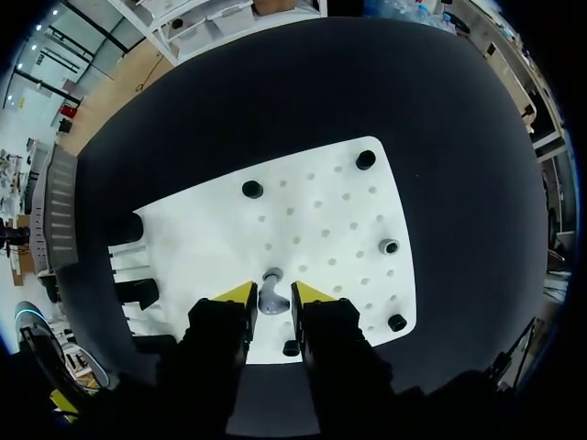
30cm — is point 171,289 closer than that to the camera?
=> Yes
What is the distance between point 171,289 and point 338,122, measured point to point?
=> 19.8cm
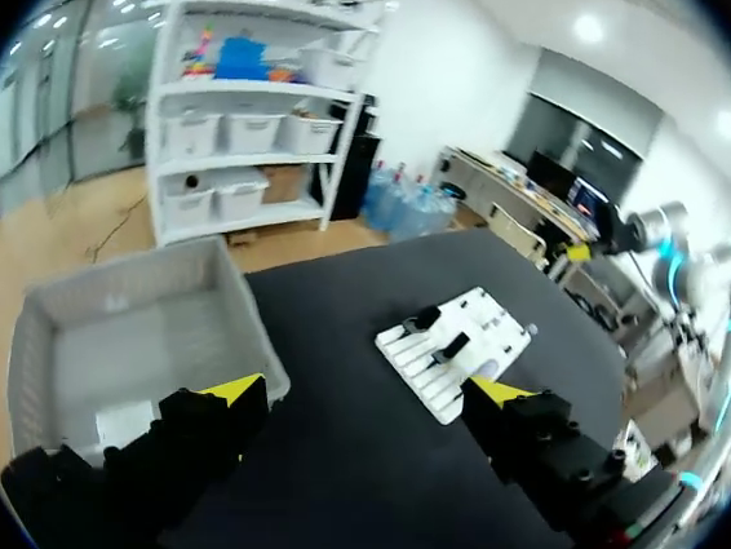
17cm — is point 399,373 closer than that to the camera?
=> No
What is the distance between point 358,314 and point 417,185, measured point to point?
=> 188.9cm
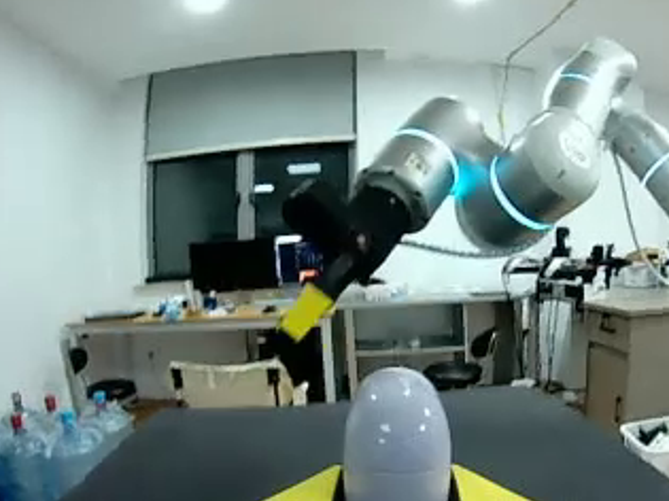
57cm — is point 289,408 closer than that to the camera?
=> No
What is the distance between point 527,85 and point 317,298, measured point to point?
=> 329.6cm
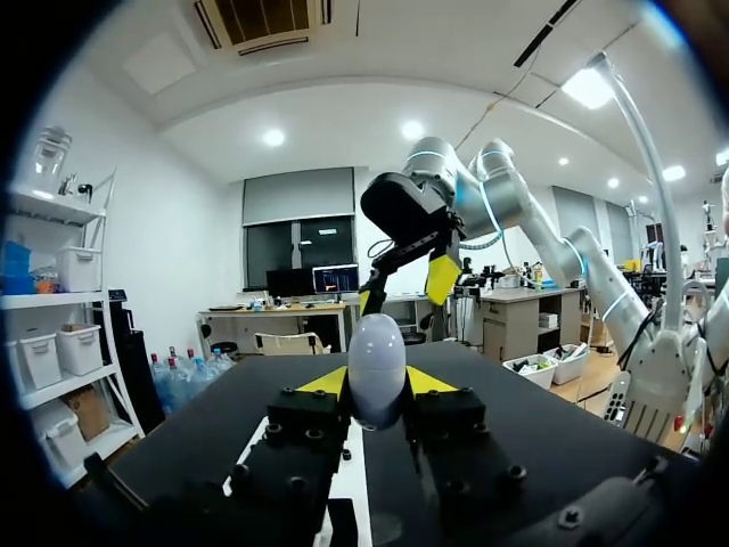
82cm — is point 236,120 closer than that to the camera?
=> No
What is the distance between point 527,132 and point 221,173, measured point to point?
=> 373.3cm
